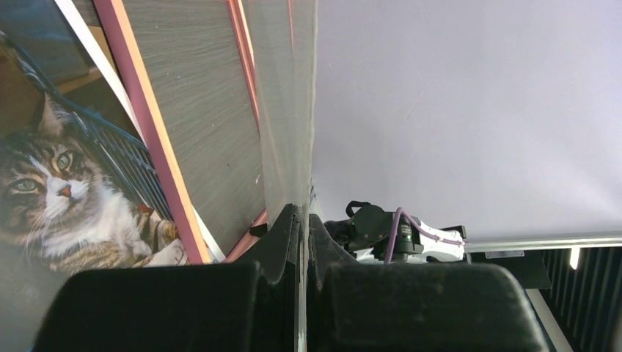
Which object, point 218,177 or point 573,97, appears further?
point 573,97

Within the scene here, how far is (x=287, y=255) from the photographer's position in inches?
3.50

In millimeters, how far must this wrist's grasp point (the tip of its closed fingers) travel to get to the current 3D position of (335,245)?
53

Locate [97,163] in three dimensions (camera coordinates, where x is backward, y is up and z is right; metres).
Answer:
(-0.292, 0.013, -0.199)

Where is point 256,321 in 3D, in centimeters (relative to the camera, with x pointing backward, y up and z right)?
(-3.5, -1.6, -0.6)

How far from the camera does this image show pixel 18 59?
0.787ft

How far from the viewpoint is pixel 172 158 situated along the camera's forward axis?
36.9 centimetres

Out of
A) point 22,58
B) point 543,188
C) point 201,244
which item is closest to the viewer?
point 22,58

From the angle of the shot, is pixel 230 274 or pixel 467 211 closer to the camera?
pixel 230 274

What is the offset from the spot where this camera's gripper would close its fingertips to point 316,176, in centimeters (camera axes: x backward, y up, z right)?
(-83.6, 1.9, 2.0)

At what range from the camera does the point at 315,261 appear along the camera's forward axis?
0.277ft

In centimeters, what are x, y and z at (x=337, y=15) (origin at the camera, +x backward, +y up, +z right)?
(-77.8, 39.9, 6.4)

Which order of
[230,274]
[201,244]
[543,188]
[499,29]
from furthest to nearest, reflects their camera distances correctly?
[543,188] → [499,29] → [201,244] → [230,274]

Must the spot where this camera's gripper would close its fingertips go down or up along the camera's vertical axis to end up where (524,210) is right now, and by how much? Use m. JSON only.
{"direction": "down", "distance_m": 0.079}

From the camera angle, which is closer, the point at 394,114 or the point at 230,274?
the point at 230,274

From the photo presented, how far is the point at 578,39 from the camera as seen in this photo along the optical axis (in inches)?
28.17

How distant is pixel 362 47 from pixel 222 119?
453mm

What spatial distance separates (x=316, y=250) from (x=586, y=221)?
1126 mm

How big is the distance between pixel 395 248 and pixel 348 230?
8.8 centimetres

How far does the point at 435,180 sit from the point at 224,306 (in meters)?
0.963

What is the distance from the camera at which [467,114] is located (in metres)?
0.826

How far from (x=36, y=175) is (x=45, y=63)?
94 millimetres

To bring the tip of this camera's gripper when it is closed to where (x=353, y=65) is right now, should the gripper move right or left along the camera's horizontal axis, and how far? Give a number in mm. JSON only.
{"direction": "right", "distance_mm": 113}

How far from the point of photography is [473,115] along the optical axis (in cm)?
82.6

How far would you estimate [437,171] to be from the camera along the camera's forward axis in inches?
35.73

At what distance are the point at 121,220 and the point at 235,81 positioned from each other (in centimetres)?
35.6

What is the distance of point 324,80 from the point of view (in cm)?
85.0
